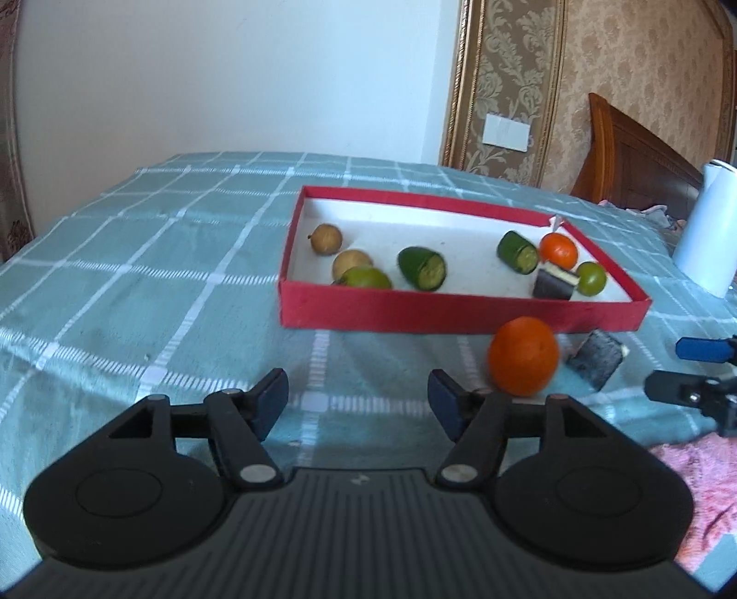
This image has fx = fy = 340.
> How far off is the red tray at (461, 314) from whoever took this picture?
About 20.2 cm.
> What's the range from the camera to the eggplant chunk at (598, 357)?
About 17.1 cm.
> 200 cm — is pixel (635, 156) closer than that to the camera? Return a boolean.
True
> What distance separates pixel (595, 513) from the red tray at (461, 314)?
About 16.5 cm.
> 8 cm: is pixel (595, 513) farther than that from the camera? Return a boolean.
False
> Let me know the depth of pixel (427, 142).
About 88.1 cm.
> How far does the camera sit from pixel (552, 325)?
About 21.5 cm.
